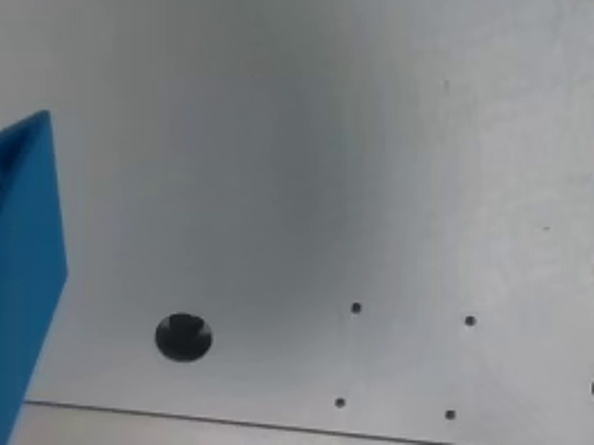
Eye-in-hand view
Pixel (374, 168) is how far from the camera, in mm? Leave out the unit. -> 410
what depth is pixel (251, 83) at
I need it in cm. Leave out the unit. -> 39.7
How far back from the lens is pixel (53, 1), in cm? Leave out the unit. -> 38.5
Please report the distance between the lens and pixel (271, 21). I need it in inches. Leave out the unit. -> 15.3
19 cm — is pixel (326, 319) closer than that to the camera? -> no
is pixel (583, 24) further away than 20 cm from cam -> yes
